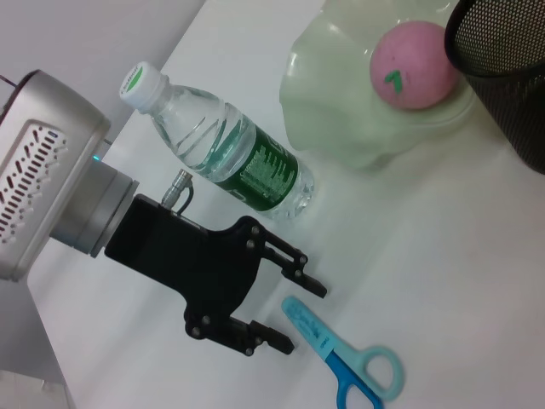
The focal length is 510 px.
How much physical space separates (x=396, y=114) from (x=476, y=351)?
0.20m

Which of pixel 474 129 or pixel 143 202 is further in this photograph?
pixel 474 129

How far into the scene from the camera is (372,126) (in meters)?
0.44

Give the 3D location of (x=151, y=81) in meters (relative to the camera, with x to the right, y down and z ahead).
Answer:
(-0.087, -0.085, 0.355)

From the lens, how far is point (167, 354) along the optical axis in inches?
19.12

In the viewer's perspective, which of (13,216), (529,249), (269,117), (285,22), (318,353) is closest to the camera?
(13,216)

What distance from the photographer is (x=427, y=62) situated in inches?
14.48

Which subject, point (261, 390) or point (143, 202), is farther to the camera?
point (261, 390)

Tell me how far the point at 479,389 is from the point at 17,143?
10.96 inches

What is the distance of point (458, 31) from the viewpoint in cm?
28.8

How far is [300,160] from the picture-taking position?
1.488 ft

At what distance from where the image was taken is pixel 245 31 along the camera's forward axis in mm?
690

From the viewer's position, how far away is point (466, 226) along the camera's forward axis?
1.116 feet

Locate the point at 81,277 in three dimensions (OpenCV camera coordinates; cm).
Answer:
(-25.6, 9.3, 67.6)

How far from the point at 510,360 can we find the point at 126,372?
36.9cm

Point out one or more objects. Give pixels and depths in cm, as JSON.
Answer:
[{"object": "bottle", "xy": [229, 149], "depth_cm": 39.1}, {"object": "peach", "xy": [415, 65], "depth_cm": 37.0}]

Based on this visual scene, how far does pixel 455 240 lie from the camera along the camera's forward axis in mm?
340
